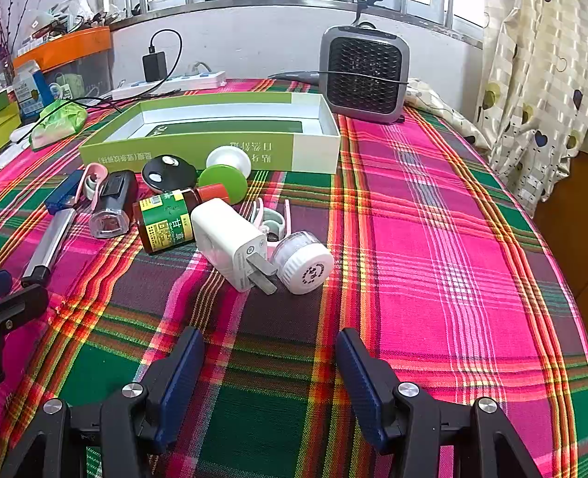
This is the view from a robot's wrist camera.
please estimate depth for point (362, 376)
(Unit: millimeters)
83 millimeters

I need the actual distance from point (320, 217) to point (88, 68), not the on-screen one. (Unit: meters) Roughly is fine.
0.77 meters

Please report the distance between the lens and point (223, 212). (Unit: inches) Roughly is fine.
5 inches

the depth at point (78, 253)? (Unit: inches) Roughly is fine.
6 inches

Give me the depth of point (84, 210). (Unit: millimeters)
190 millimeters

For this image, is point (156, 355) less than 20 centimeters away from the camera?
yes

